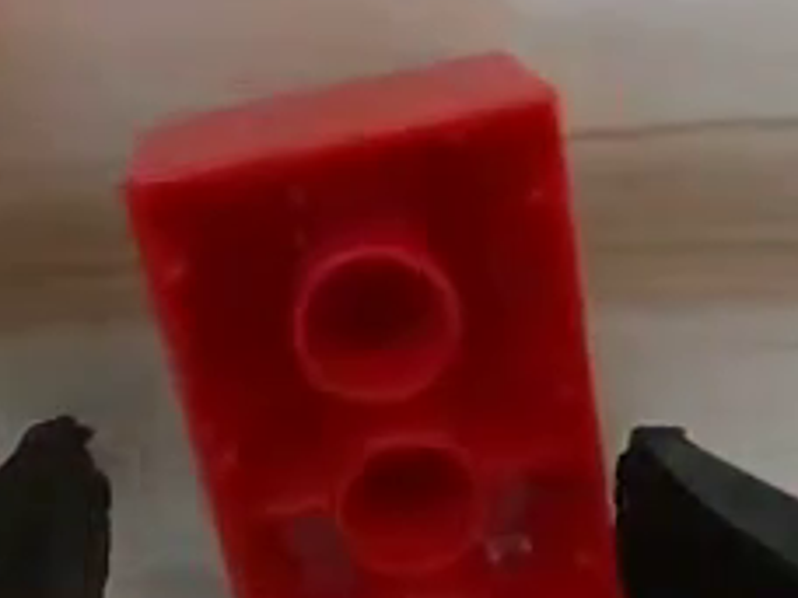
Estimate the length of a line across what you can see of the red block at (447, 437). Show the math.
Actual size ≈ 3.2 cm
Endpoints: (209, 482), (598, 410)
Size in the image = √((598 - 209)² + (482 - 410)²) = 396 px
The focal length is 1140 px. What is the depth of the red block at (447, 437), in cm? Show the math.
Distance = focal length · actual size / size in the image = 1140 · 3.2 / 396 = 9.2 cm
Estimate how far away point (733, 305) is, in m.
0.113
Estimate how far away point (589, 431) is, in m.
0.093
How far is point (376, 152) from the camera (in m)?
0.085
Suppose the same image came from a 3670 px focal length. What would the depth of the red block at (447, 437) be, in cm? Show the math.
Distance = focal length · actual size / size in the image = 3670 · 3.2 / 396 = 29.7 cm
